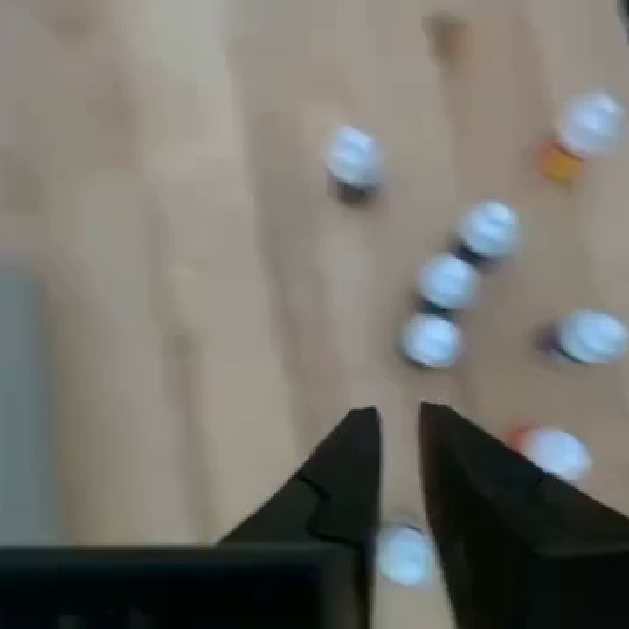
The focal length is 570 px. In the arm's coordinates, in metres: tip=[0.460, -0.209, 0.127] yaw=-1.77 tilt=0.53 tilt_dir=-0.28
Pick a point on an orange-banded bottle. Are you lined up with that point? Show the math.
Orange-banded bottle: at (587, 131)
Where the gripper would land: (354, 421)
Error right in the picture ~ 0.085 m
Error up in the picture ~ 0.106 m
Picture right, in the arm's axes = (cos(yaw), sin(yaw)) = (cos(-1.77), sin(-1.77)) = (-0.198, -0.980)
Picture up, in the arm's axes = (-sin(yaw), cos(yaw)) = (0.980, -0.198)
Move = error right * picture right + error up * picture up = 0.085 * (-0.198, -0.980) + 0.106 * (0.980, -0.198) = (0.087, -0.104) m
Goal = tip + move = (0.460, -0.209) + (0.087, -0.104) = (0.547, -0.313) m
Distance to move = sqrt(0.087**2 + (-0.104)**2) = 0.136 m
Lined up (within 0.02 m)? 0.136 >= 0.02, so no
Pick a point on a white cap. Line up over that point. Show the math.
White cap: at (432, 334)
Where the gripper would land: (354, 421)
Error right in the picture ~ 0.023 m
Error up in the picture ~ 0.028 m
Picture right, in the arm's axes = (cos(yaw), sin(yaw)) = (cos(-1.77), sin(-1.77)) = (-0.198, -0.980)
Picture up, in the arm's axes = (-sin(yaw), cos(yaw)) = (0.980, -0.198)
Move = error right * picture right + error up * picture up = 0.023 * (-0.198, -0.980) + 0.028 * (0.980, -0.198) = (0.023, -0.028) m
Goal = tip + move = (0.460, -0.209) + (0.023, -0.028) = (0.483, -0.237) m
Distance to move = sqrt(0.023**2 + (-0.028)**2) = 0.036 m
Lined up to begin with (within 0.02 m)? 0.036 >= 0.02, so no
